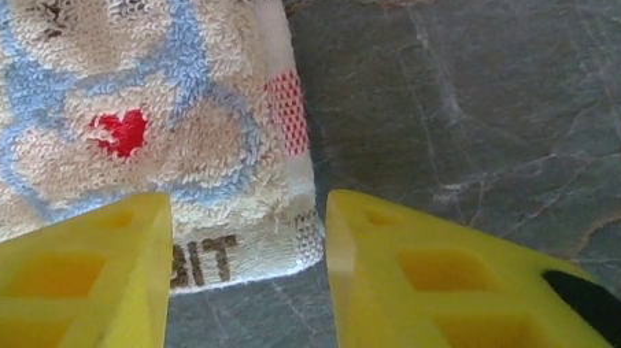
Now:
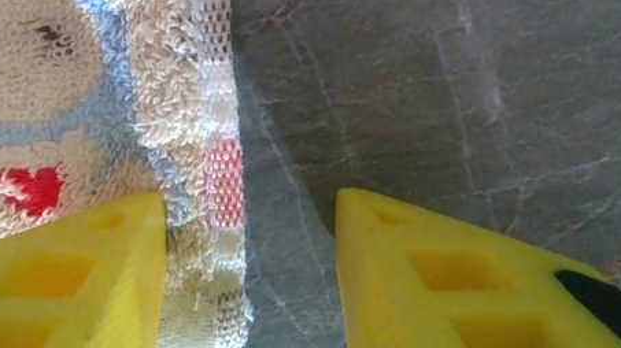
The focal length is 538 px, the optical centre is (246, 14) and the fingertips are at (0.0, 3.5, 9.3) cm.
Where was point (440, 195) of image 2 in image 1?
[412, 189]
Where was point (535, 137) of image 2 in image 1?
[490, 137]
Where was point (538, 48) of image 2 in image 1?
[486, 60]
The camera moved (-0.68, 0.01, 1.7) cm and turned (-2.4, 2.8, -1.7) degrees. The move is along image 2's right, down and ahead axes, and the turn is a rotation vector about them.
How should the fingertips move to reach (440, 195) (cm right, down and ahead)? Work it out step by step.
In image 1: (412, 189)
Lens distortion: small
With the camera's turn undone = (412, 189) rotated by (2.4, -2.8, 1.7) degrees = (377, 167)
Parallax in x = 377 - 440 = -63 px
Pixels from centre = 377 - 246 = 131 px
Depth = (focal length * move right - pixels from centre * move ahead) / parallax = (538 * (-0.68) - 131 * 1.7) / (-63) = (-365.84 - 222.7) / (-63) = -588.54 / (-63) = 9.3 cm
Right of the camera = (x - centre x) * depth / focal length = (440 - 246) * 9.3 / 538 = 3.4 cm
Down from the camera = (y - centre y) * depth / focal length = (195 - 14) * 9.3 / 538 = 3.1 cm
From the fingertips = (right, down, depth) - fingertips = (3.4, 3.1, 9.3) - (0.0, 3.5, 9.3) = (3.4, -0.4, 0.0) cm
Is that point where the fingertips would close? maybe
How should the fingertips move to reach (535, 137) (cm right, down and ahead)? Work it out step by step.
In image 1: (490, 137)
Lens distortion: small
With the camera's turn undone = (490, 137) rotated by (2.4, -2.8, 1.7) degrees = (454, 118)
Parallax in x = 454 - 535 = -81 px
Pixels from centre = 454 - 246 = 208 px
Depth = (focal length * move right - pixels from centre * move ahead) / parallax = (538 * (-0.68) - 208 * 1.7) / (-81) = (-365.84 - 353.6) / (-81) = -719.44 / (-81) = 8.9 cm
Right of the camera = (x - centre x) * depth / focal length = (535 - 246) * 8.9 / 538 = 4.8 cm
Down from the camera = (y - centre y) * depth / focal length = (137 - 14) * 8.9 / 538 = 2.0 cm
From the fingertips = (right, down, depth) - fingertips = (4.8, 2.0, 8.9) - (0.0, 3.5, 9.3) = (4.8, -1.5, -0.4) cm
Is that point where the fingertips would close? maybe
